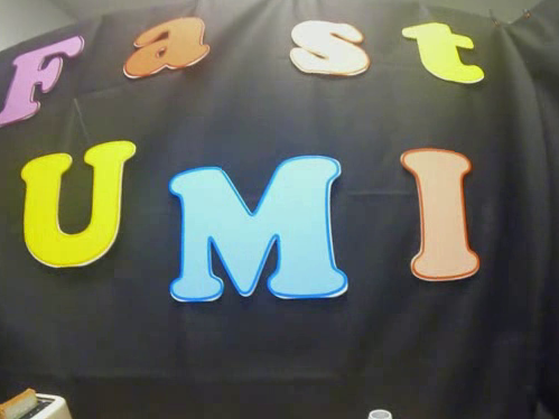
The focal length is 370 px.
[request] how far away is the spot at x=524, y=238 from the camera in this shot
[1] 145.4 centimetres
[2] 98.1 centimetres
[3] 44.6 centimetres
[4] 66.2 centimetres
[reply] [4] 66.2 centimetres
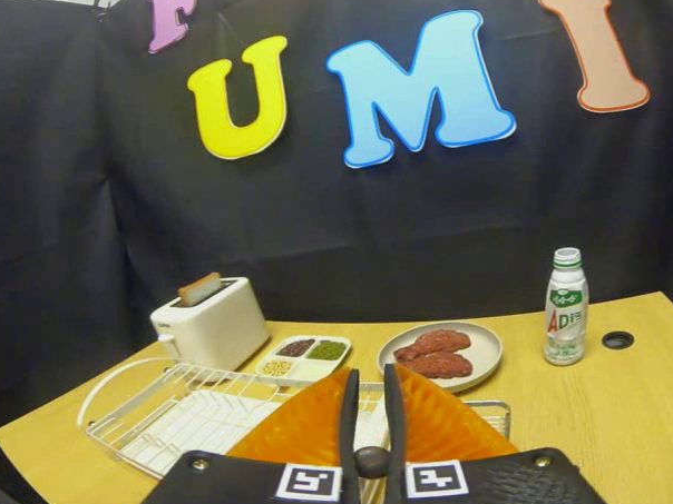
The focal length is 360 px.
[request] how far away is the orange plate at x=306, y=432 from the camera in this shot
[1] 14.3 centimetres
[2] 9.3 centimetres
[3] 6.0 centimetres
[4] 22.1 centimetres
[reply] [2] 9.3 centimetres
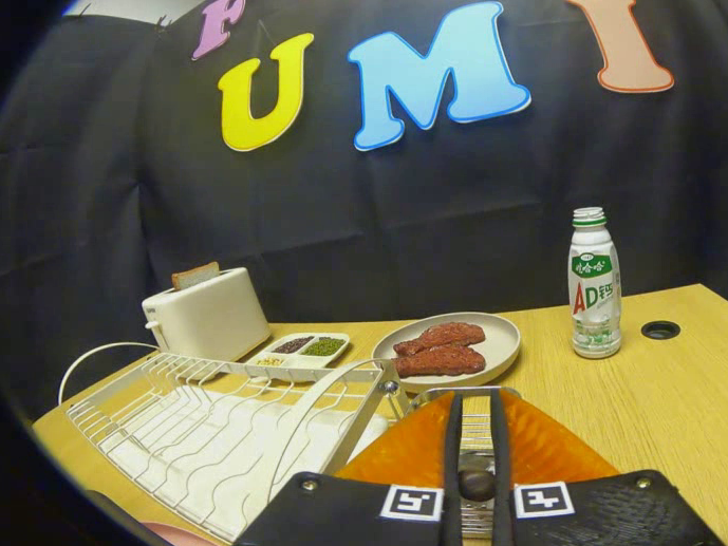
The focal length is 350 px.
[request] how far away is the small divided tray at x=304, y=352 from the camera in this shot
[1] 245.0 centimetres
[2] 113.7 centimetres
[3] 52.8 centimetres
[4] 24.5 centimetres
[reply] [3] 52.8 centimetres
